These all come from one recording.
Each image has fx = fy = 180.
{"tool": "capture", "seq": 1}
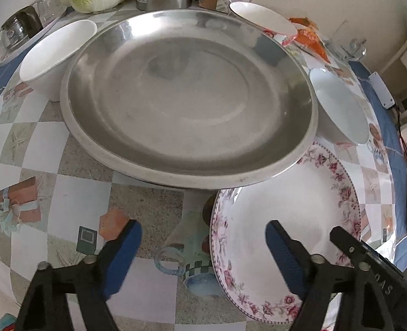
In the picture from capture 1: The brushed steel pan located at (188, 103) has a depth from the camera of 15.5 cm.
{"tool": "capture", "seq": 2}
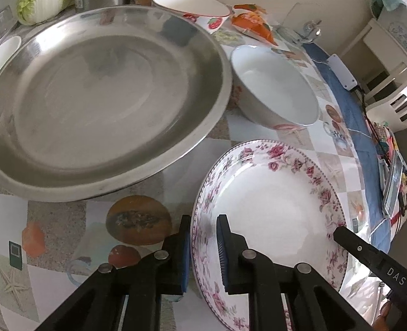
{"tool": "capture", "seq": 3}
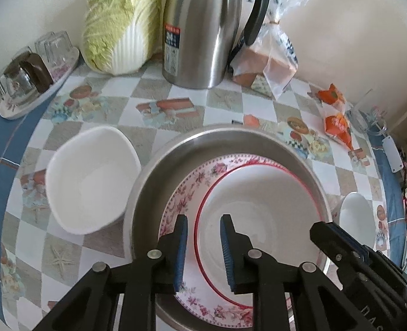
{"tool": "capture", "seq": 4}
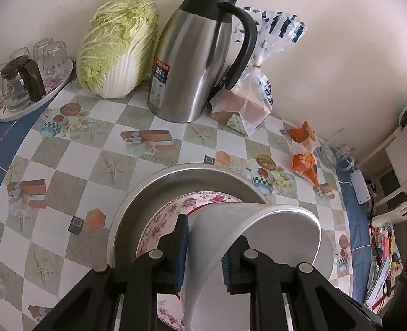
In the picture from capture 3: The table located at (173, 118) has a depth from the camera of 27.6 cm.
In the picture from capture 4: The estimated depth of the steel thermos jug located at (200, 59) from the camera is 26.0 cm.
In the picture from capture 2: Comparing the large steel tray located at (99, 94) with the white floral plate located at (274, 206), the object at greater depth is the white floral plate.
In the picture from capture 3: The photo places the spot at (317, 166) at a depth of 28.2 cm.
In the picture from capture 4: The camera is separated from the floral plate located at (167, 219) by 20.3 cm.
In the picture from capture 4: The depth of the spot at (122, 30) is 20.2 cm.
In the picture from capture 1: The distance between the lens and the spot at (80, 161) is 14.9 cm.
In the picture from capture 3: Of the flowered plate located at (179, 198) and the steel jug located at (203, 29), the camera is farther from the steel jug.
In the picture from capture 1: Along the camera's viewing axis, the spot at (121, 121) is 13.5 cm out.
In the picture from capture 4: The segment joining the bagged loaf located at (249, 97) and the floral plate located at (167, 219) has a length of 25.7 cm.
